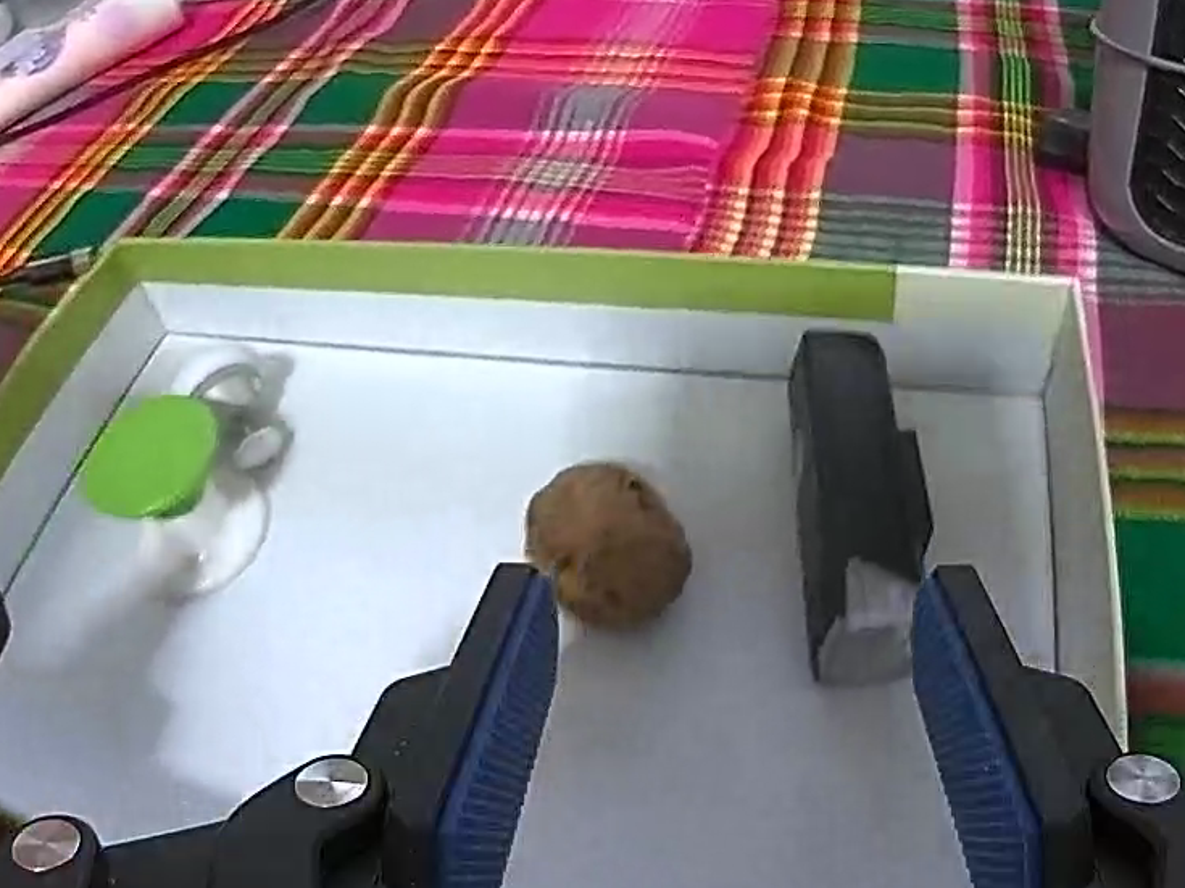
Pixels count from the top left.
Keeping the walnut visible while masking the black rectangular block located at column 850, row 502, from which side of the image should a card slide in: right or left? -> Right
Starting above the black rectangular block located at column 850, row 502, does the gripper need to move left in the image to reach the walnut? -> Yes
